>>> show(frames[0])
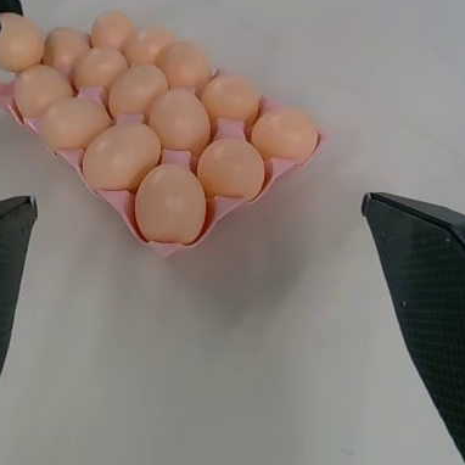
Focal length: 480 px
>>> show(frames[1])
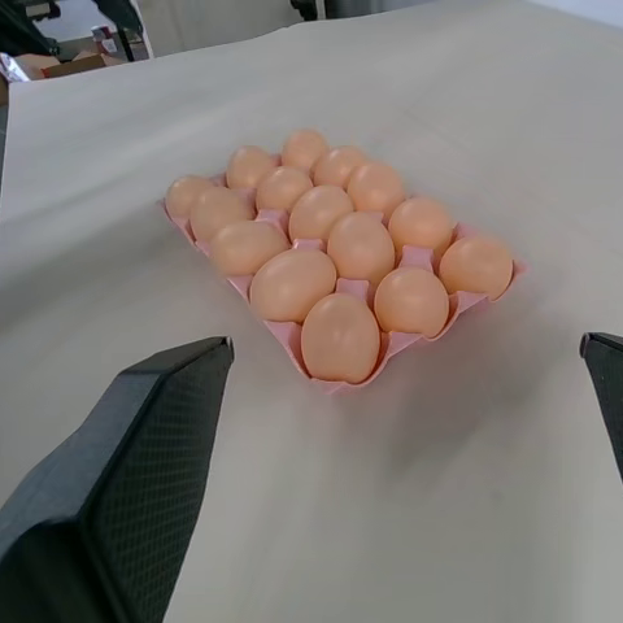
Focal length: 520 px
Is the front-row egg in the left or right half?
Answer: right
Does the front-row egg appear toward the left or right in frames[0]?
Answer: left
